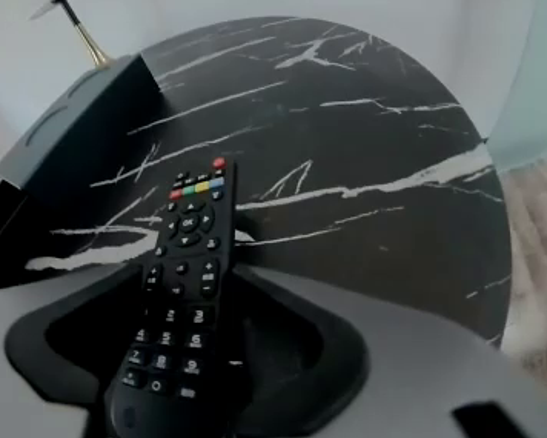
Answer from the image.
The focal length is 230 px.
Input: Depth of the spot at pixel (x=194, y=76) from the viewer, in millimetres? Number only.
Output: 285
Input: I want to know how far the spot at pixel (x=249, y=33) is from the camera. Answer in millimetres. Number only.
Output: 324
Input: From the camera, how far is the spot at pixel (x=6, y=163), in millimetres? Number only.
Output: 161
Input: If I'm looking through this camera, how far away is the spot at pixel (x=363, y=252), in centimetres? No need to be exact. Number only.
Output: 15
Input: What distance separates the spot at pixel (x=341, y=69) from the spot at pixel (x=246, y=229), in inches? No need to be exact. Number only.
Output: 8
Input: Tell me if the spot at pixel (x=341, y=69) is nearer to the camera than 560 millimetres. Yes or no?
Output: yes
